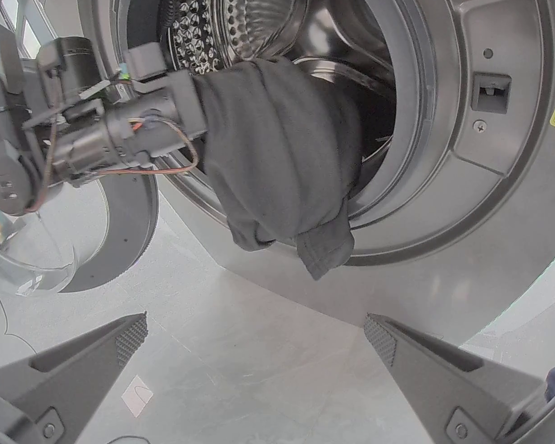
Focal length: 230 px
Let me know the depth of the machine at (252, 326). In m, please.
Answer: Looks like 0.529m.
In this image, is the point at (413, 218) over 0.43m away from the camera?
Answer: no
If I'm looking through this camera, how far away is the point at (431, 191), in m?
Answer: Roughly 0.159m from the viewpoint.
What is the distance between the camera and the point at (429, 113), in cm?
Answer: Somewhere near 11.7cm.
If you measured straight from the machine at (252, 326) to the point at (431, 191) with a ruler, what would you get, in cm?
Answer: Just about 48.8cm.
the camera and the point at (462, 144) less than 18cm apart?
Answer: yes
